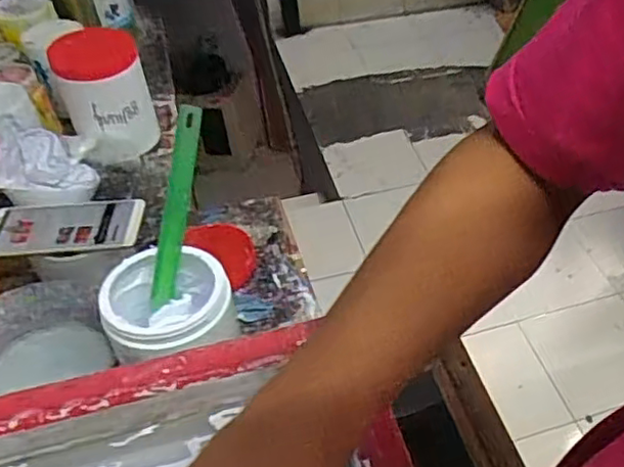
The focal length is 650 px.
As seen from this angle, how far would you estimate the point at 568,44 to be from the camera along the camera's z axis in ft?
0.95

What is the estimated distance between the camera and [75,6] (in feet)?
3.58

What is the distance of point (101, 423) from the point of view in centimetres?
42.1

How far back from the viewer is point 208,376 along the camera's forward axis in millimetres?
425

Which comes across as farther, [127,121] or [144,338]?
[127,121]

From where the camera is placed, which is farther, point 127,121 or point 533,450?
point 533,450

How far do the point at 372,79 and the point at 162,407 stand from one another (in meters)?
2.13

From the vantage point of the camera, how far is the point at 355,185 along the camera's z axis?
2.04 meters

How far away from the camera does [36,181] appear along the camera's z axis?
2.650 feet

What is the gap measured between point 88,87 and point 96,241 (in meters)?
0.22

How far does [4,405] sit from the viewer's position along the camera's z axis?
42.1 centimetres

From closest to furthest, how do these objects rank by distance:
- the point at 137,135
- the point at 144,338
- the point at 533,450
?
the point at 144,338 < the point at 137,135 < the point at 533,450

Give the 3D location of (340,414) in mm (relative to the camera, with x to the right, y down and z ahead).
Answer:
(13, 80, 288)

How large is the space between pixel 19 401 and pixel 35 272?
0.33 m

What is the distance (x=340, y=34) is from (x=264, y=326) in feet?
7.36

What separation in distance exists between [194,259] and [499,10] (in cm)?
247.4

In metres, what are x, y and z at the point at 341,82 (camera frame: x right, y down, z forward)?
(0.119, -0.580, 2.522)

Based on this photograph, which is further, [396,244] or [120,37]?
[120,37]

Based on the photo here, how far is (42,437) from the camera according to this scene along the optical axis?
41.5 cm

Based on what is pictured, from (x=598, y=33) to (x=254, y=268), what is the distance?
520 millimetres

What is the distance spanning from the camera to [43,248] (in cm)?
71.3

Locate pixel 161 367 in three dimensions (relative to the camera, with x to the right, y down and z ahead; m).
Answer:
(-0.094, 0.086, 0.431)

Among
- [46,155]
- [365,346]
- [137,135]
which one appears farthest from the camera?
[137,135]
